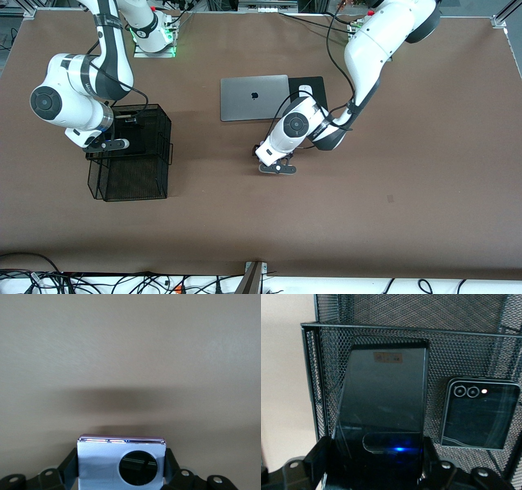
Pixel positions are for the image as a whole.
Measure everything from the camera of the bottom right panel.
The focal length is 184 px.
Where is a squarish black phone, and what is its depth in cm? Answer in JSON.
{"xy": [478, 414], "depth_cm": 19.1}
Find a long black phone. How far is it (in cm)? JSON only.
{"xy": [380, 414], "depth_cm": 14.5}
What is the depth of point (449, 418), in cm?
19.4
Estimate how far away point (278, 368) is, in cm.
33.9
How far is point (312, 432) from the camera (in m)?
0.39
